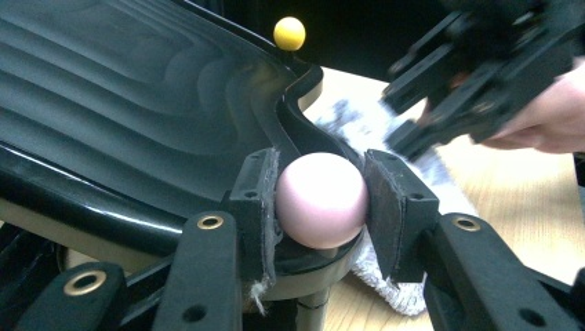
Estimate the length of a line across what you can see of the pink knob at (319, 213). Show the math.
Physical span: about 3.1 cm
Edges: (314, 249), (328, 153)
Span in the image = sqrt((328 - 314)^2 + (249 - 153)^2) = 97 px
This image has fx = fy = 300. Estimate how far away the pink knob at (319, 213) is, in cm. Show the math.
Depth = focal length * physical span / span in the image = 300 * 3.1 / 97 = 9.6 cm
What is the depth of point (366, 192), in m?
0.095
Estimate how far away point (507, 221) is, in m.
0.281
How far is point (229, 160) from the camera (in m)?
0.173
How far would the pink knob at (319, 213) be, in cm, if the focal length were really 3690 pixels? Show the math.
Depth = focal length * physical span / span in the image = 3690 * 3.1 / 97 = 117.9 cm
